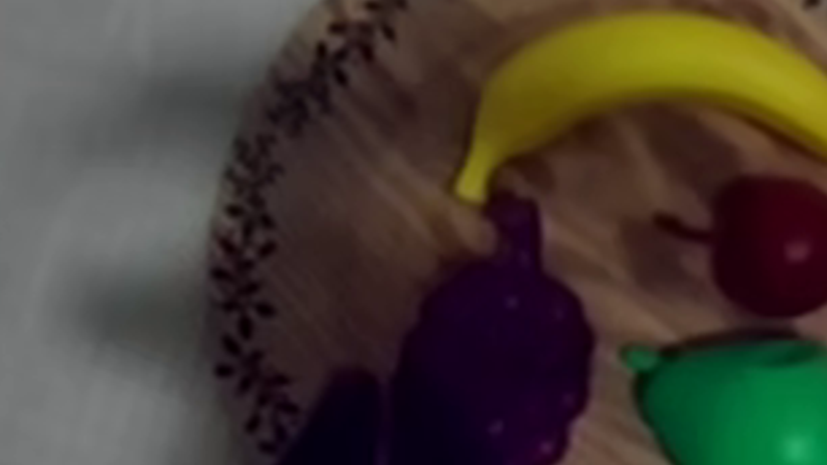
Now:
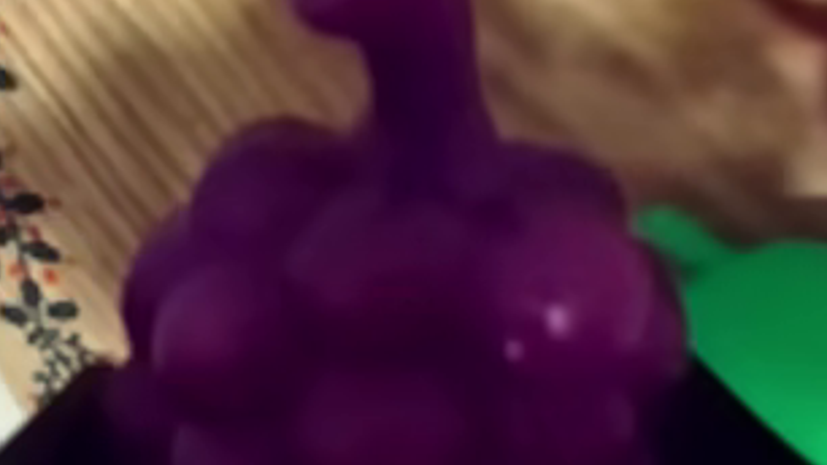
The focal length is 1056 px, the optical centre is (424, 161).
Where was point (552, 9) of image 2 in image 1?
[564, 252]
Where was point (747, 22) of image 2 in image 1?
[664, 246]
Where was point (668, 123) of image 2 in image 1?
[631, 304]
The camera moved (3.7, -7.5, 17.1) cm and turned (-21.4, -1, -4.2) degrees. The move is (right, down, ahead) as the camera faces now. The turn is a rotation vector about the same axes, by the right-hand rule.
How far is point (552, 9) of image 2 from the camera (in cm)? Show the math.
Match in image 1: (564, 252)
Lens distortion: small
With the camera's turn undone = (564, 252) rotated by (21.4, 1, 4.2) degrees = (596, -140)
Disparity in y = -140 - 9 = -149 px
Pixels from centre = -140 - 161 = -301 px
Depth = (focal length × move down - pixels from centre × move ahead) / disparity = (1056 × (-7.5) - (-301) × 17.1) / (-149) = (-7920 - (-5147.1)) / (-149) = -2772.9 / (-149) = 18.6 cm
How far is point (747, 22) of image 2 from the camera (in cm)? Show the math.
Match in image 1: (664, 246)
Lens distortion: too large to triangulate
Depth by eye ≈ 18.7 cm
